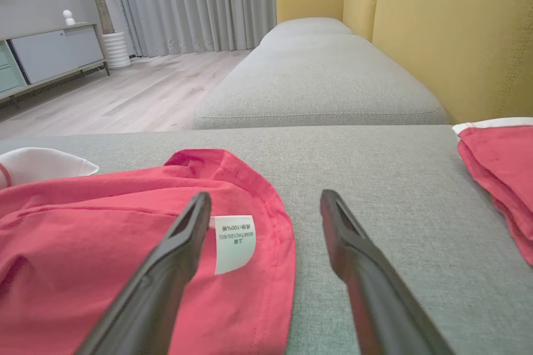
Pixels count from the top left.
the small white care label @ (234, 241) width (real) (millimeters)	24
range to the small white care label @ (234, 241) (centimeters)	15.8
